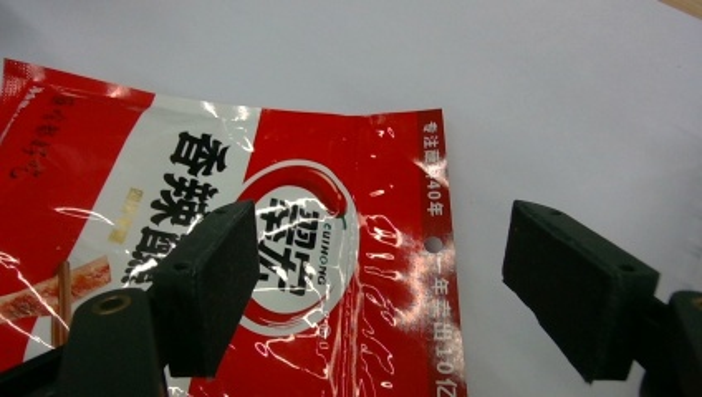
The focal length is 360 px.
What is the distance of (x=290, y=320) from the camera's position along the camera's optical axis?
0.15m

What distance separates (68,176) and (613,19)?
1.204ft

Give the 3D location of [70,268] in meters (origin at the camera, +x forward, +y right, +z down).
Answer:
(0.139, -0.109, 0.027)

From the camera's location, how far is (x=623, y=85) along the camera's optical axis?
0.24 m

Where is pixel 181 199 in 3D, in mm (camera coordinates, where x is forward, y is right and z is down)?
(169, -80, 1)

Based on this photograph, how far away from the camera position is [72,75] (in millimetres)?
185

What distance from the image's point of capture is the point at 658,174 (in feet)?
0.67

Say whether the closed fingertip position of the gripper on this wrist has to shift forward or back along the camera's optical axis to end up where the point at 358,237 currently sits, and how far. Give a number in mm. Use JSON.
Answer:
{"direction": "forward", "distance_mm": 54}

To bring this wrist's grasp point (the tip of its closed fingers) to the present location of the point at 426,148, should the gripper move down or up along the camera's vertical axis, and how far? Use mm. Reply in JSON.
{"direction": "up", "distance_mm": 33}

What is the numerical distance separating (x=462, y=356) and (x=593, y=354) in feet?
0.25

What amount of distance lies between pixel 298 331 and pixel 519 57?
0.23 meters

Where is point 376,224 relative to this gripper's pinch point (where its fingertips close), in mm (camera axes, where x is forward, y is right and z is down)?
(57, 4, 6)

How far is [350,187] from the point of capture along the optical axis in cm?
18.0

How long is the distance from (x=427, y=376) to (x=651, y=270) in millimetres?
92

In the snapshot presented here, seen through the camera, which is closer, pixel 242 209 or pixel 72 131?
pixel 242 209

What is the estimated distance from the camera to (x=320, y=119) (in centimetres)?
20.2

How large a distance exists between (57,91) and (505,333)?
240mm

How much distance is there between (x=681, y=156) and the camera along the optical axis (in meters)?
0.21

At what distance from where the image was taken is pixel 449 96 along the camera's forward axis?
22.0 cm

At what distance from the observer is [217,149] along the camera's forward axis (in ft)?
0.62

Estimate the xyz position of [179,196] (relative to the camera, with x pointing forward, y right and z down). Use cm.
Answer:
(17.0, -8.1, -0.1)

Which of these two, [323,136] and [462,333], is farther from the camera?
[323,136]

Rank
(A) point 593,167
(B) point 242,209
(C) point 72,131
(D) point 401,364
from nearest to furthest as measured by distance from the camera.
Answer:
(B) point 242,209 → (D) point 401,364 → (C) point 72,131 → (A) point 593,167

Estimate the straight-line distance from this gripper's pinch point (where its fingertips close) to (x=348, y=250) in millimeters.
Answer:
54

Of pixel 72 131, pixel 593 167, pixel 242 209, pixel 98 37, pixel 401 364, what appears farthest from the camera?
pixel 98 37

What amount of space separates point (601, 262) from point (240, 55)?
0.724 feet
